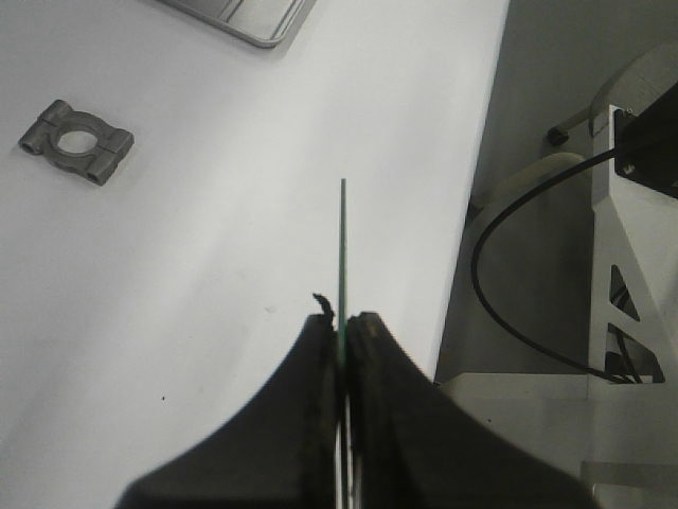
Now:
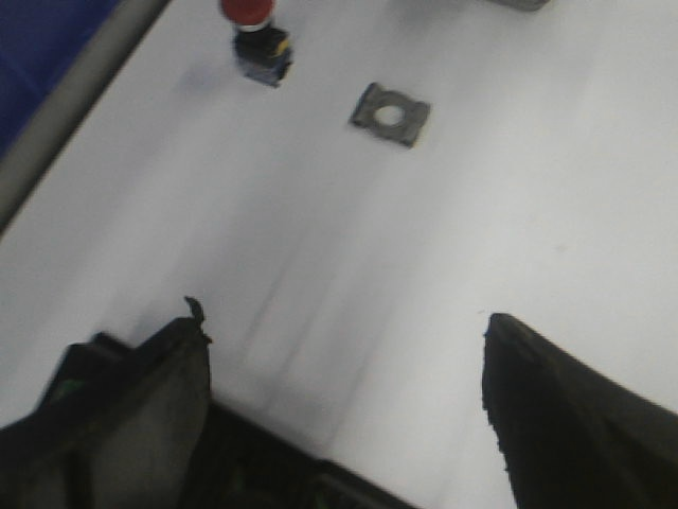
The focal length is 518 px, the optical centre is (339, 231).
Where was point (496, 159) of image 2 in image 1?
[212, 204]
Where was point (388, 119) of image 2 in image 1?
[74, 146]
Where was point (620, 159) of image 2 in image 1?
[344, 211]
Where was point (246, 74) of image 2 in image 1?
out of view
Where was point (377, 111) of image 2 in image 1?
[62, 136]
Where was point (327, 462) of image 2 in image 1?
out of view
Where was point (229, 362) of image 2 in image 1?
out of view
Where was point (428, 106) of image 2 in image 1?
[131, 135]
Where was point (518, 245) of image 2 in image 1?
[230, 307]
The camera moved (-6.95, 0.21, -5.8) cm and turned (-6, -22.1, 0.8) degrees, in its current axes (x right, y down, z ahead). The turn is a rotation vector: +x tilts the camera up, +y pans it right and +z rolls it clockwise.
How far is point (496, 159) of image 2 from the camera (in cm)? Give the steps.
Same point in image 1: (212, 204)
Lens distortion: small
Corrected for the turn = (212, 204) rotated by (6, 22.1, -0.8) degrees = (414, 150)
Parallax in x = 414 - 496 = -82 px
Pixels from centre = 414 - 339 = 75 px
Depth = (focal length * move right - pixels from centre * move ahead) / parallax = (518 * (-6.95) - 75 * (-5.8)) / (-82) = (-3600.1 - (-435)) / (-82) = -3165.1 / (-82) = 38.6 cm
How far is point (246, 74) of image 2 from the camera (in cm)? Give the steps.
Same point in image 1: out of view, so can't triangulate
Estimated depth ~ 43.4 cm
